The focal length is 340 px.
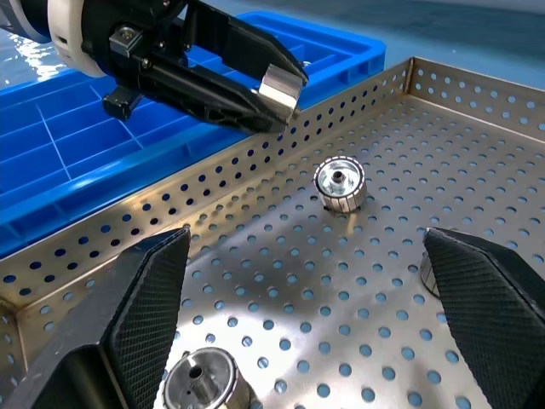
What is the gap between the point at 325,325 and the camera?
19.4 centimetres

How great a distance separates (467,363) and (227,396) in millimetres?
103

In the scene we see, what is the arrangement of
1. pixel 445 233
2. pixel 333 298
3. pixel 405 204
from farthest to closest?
pixel 405 204, pixel 333 298, pixel 445 233

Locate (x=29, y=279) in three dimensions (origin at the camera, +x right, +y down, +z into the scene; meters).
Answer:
(-0.154, 0.047, 0.216)

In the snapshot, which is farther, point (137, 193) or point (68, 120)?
point (68, 120)

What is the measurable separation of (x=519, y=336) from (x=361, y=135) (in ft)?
0.921

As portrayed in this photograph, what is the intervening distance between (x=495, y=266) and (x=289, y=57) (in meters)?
0.164

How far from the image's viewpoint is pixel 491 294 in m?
0.072

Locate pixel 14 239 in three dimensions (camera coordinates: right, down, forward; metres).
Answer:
(-0.157, 0.020, 0.207)

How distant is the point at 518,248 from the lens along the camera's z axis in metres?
0.214

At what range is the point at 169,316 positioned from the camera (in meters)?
0.083

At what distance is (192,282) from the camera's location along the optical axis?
0.226 meters

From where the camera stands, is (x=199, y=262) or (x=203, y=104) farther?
(x=199, y=262)

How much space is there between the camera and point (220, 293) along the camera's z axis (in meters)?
0.218

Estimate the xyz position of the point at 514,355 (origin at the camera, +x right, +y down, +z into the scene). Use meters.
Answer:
(0.048, 0.029, 0.065)

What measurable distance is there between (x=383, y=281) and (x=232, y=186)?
0.464 ft

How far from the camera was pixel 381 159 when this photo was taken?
0.962ft

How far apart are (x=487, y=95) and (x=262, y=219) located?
23.2 cm

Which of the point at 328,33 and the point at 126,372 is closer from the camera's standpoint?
the point at 126,372

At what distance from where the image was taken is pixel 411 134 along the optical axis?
0.315 m

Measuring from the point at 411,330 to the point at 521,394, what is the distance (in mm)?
130

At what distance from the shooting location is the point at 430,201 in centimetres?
25.4

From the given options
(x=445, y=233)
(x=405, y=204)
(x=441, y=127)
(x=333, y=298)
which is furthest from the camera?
(x=441, y=127)
